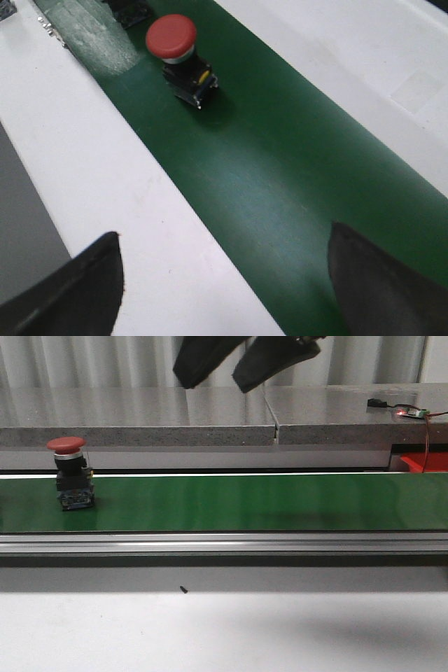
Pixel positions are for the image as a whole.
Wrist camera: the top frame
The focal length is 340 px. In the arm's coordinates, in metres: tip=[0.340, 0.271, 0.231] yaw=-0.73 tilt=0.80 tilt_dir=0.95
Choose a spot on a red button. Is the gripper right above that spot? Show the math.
Red button: at (176, 53)
Spot straight below the gripper: (252, 288)
Error right in the picture ≈ -0.043 m
Error up in the picture ≈ 0.152 m
Picture right, in the arm's axes = (cos(yaw), sin(yaw)) = (cos(-0.73), sin(-0.73)) = (0.745, -0.667)
Picture up, in the arm's axes = (-sin(yaw), cos(yaw)) = (0.667, 0.745)
Move = error right × picture right + error up × picture up = -0.043 × (0.745, -0.667) + 0.152 × (0.667, 0.745) = (0.069, 0.142) m
New position = tip + move = (0.340, 0.271) + (0.069, 0.142) = (0.409, 0.413) m
Distance to move = √(0.069² + 0.142²) = 0.158 m
Lined up (within 0.02 m)? 0.158 ≥ 0.02, so no
